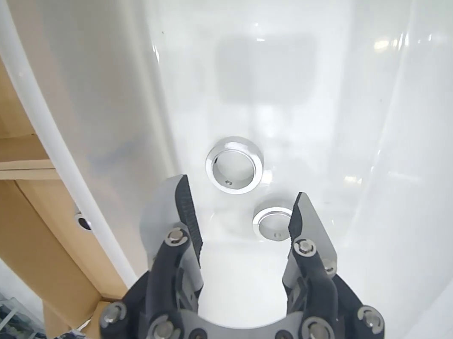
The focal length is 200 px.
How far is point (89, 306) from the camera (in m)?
0.35
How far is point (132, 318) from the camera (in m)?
0.07
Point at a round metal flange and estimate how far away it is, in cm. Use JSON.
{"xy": [235, 160], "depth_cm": 18.2}
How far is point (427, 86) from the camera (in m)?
0.13
